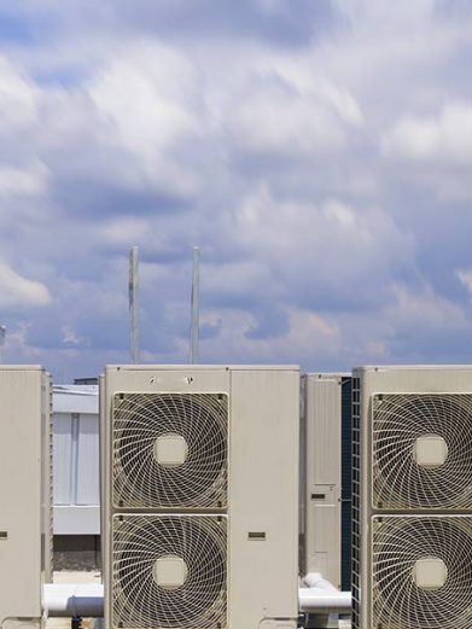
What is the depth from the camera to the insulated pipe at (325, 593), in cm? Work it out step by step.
Opposite edges: (298, 593), (351, 593)
Physical span across the view ~ 38.2 cm
Apparent span = 351 - 298 = 53 px
Focal length ~ 1050 px
Distance from the camera = focal length * physical span / apparent span = 1050 * 38.2 / 53 = 756.8 cm
